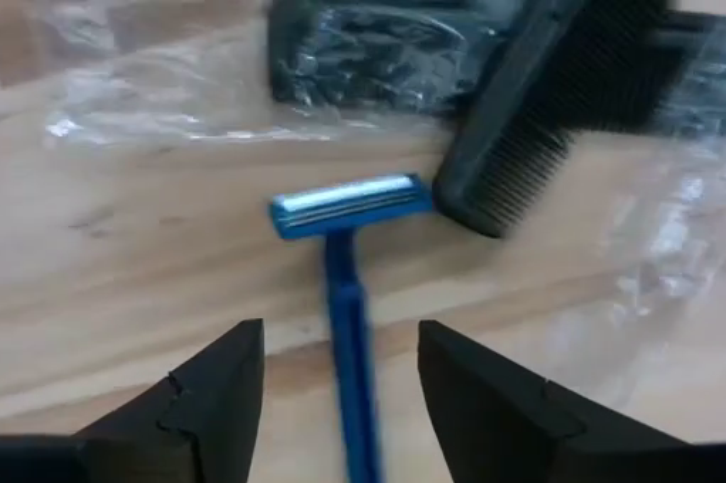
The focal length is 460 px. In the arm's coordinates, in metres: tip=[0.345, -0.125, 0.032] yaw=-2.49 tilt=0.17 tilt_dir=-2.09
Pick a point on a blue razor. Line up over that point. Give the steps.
Blue razor: pixel (341, 290)
Where the gripper would land: (326, 312)
Offset right in the image ≈ 0.003 m
Offset up in the image ≈ 0.006 m
Image right, in the arm's axes = (cos(yaw), sin(yaw)) = (cos(-2.49), sin(-2.49)) = (-0.795, -0.606)
Image up, in the arm's axes = (-sin(yaw), cos(yaw)) = (0.606, -0.795)
Move = offset right × image right + offset up × image up = 0.003 × (-0.795, -0.606) + 0.006 × (0.606, -0.795) = (0.001, -0.007) m
Goal = tip + move = (0.345, -0.125) + (0.001, -0.007) = (0.346, -0.132) m
Length of the move = √(0.001² + (-0.007)²) = 0.007 m
Lined up already (within 0.02 m)? 0.007 < 0.02, so yes
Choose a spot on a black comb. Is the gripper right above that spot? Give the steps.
Black comb: pixel (539, 105)
Where the gripper would land: (326, 312)
Offset right in the image ≈ 0.050 m
Offset up in the image ≈ 0.052 m
Image right, in the arm's axes = (cos(yaw), sin(yaw)) = (cos(-2.49), sin(-2.49)) = (-0.795, -0.606)
Image up, in the arm's axes = (-sin(yaw), cos(yaw)) = (0.606, -0.795)
Move = offset right × image right + offset up × image up = 0.050 × (-0.795, -0.606) + 0.052 × (0.606, -0.795) = (-0.008, -0.072) m
Goal = tip + move = (0.345, -0.125) + (-0.008, -0.072) = (0.337, -0.197) m
Length of the move = √((-0.008)² + (-0.072)²) = 0.072 m
Lined up (within 0.02 m)? 0.072 ≥ 0.02, so no
